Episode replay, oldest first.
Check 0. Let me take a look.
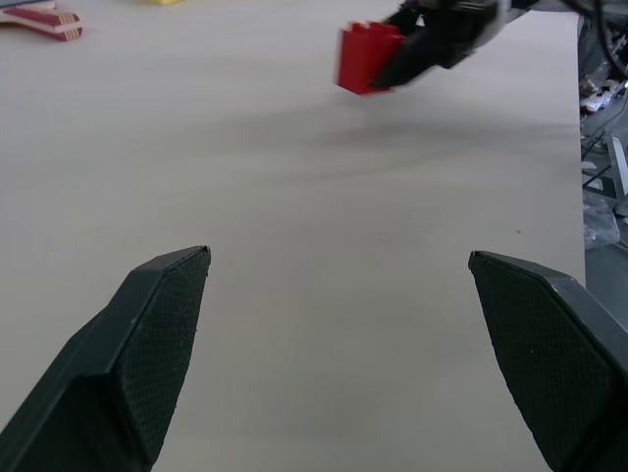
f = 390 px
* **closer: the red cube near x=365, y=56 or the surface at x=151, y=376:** the surface at x=151, y=376
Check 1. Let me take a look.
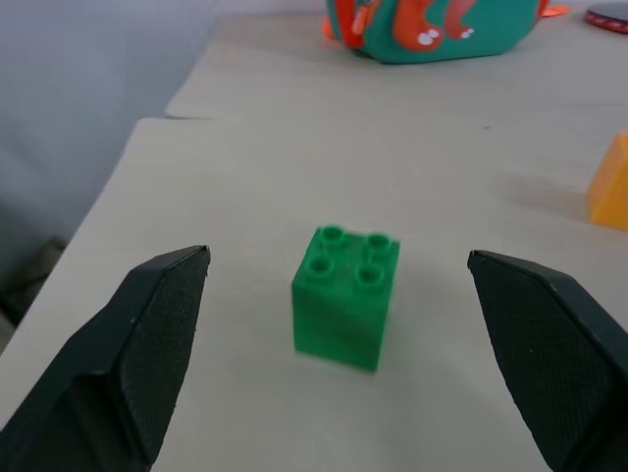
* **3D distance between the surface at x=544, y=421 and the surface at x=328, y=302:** 7.1cm
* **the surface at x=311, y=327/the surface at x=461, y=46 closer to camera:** the surface at x=311, y=327
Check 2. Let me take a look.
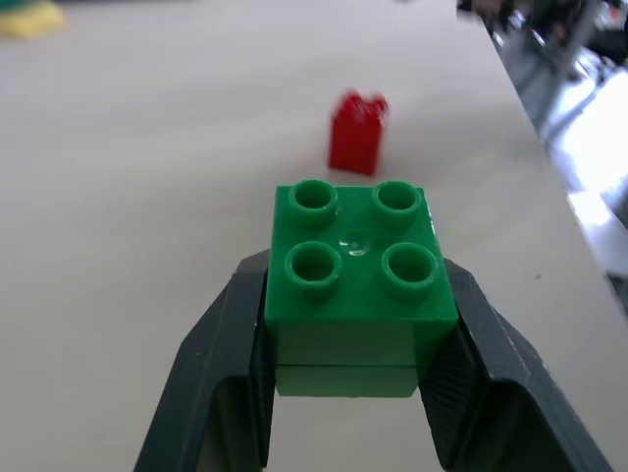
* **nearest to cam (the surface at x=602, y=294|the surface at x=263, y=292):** the surface at x=263, y=292
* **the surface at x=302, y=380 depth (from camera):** 8.3cm
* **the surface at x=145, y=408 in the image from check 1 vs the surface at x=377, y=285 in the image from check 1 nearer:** the surface at x=145, y=408 in the image from check 1
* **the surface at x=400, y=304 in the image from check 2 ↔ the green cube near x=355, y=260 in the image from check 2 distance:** 1.2cm
